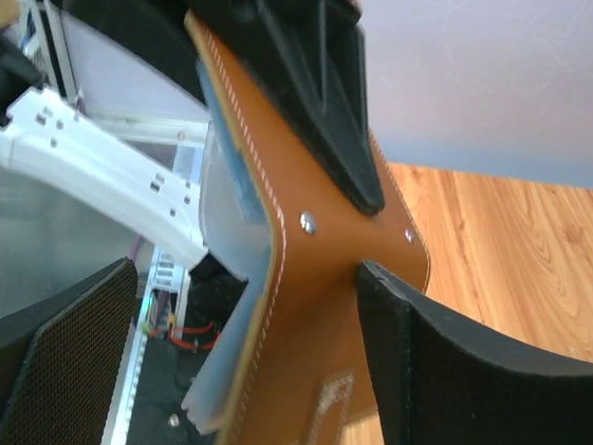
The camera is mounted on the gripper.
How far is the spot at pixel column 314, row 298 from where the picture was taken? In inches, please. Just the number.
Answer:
5.1
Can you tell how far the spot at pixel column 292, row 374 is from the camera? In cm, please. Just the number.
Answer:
12.8
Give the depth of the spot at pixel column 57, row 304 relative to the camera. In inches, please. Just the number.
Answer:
3.9
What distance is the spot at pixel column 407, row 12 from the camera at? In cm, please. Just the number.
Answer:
57.0
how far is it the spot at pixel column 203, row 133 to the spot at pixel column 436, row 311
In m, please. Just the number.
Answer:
0.618
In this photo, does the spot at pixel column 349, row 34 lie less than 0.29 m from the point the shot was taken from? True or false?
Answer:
true
